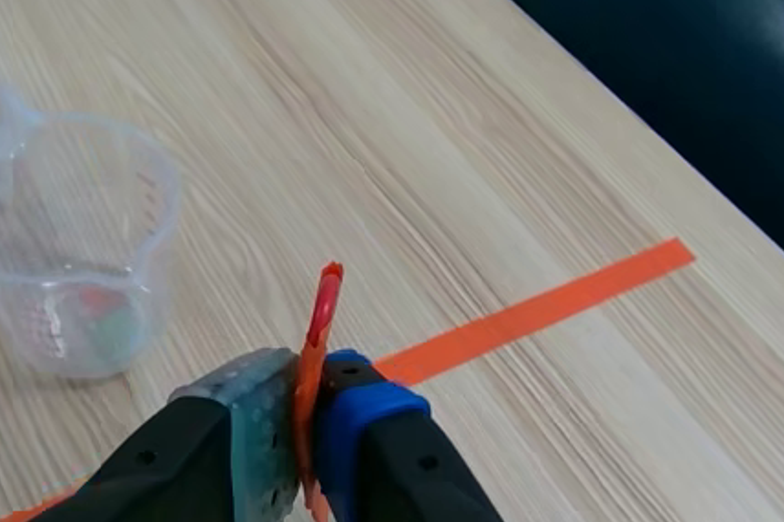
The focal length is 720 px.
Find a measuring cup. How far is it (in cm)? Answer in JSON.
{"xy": [54, 207], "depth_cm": 34.3}
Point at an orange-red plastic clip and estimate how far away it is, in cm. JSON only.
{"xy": [301, 411], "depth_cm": 12.4}
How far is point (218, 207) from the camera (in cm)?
40.0
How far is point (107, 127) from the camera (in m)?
0.30
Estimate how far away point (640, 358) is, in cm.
38.3
